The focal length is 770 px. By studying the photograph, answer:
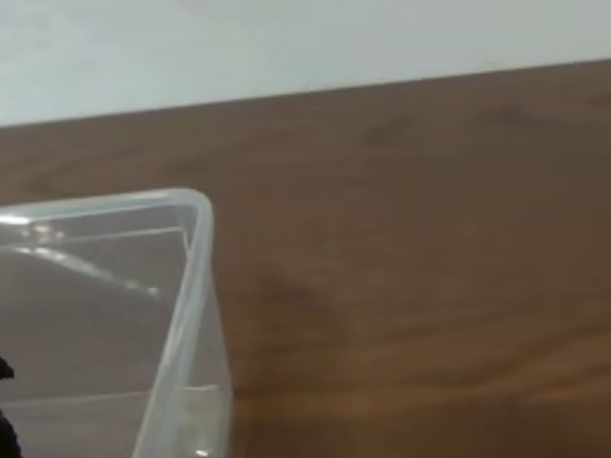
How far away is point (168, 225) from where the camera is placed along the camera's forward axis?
0.998 ft

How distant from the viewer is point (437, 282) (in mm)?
395

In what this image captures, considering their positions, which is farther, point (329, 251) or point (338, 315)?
point (329, 251)

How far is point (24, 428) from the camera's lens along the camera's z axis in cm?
35.8

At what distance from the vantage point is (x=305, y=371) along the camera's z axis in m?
0.357

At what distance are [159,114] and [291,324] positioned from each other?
11.71 inches

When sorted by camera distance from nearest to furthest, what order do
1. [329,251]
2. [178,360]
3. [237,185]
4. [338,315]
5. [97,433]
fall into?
[178,360], [97,433], [338,315], [329,251], [237,185]

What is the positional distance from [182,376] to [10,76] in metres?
0.462

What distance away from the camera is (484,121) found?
531mm

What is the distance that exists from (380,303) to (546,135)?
0.196 meters

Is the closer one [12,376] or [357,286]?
[12,376]

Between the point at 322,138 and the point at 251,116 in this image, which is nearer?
the point at 322,138

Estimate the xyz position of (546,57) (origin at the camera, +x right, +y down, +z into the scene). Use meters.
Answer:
(0.192, -0.136, 0.589)

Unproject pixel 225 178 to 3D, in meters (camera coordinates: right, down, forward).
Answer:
(-0.052, -0.034, 0.518)

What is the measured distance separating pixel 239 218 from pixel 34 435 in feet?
0.573

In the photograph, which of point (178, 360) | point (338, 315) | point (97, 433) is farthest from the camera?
point (338, 315)

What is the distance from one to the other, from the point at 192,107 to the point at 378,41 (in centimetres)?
15.9

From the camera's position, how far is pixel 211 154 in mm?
550

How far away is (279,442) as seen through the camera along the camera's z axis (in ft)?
1.067

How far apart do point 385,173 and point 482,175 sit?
0.062 metres

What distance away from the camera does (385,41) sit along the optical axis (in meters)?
0.587

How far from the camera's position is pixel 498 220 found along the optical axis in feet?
1.410

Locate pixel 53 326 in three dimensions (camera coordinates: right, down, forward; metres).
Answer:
(-0.107, 0.041, 0.343)
